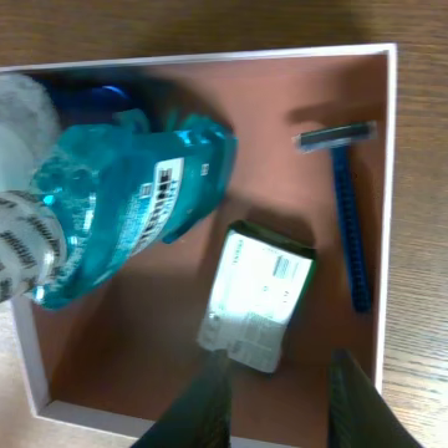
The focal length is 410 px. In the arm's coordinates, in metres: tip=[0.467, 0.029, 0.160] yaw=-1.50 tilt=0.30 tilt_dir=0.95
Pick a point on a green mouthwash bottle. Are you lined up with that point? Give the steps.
Green mouthwash bottle: pixel (128, 184)
Spot straight below the gripper: (330, 216)
Error right in the picture ≈ -0.063 m
Error up in the picture ≈ 0.035 m
Picture right, in the arm's axes = (cos(yaw), sin(yaw)) = (cos(-1.50), sin(-1.50)) = (0.071, -0.997)
Picture up, in the arm's axes = (-sin(yaw), cos(yaw)) = (0.997, 0.071)
Move = error right × picture right + error up × picture up = -0.063 × (0.071, -0.997) + 0.035 × (0.997, 0.071) = (0.030, 0.065) m
Goal = tip + move = (0.467, 0.029) + (0.030, 0.065) = (0.497, 0.094) m
Distance to move = √(0.030² + 0.065²) = 0.072 m
Lined up (within 0.02 m)? 0.072 ≥ 0.02, so no
